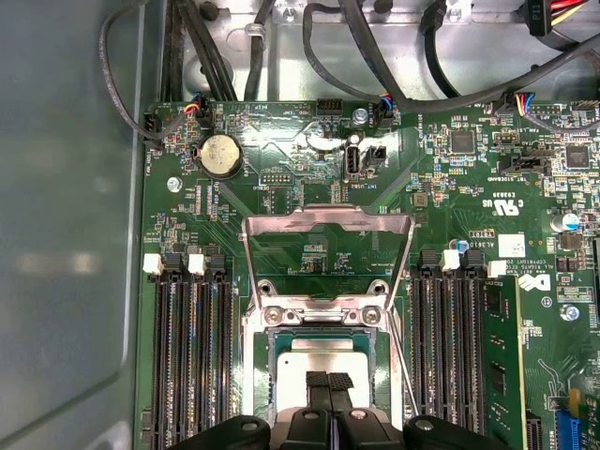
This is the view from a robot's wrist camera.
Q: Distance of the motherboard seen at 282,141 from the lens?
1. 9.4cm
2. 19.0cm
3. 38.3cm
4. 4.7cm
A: 2. 19.0cm
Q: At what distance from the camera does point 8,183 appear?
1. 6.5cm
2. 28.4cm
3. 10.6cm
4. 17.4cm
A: 3. 10.6cm
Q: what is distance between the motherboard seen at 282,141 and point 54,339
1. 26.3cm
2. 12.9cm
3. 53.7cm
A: 2. 12.9cm
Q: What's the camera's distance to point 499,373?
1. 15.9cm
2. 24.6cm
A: 1. 15.9cm
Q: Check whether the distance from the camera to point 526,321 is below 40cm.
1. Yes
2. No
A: 1. Yes
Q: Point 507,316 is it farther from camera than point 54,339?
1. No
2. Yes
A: 2. Yes
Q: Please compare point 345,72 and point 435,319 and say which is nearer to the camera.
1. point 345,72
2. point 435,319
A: 2. point 435,319
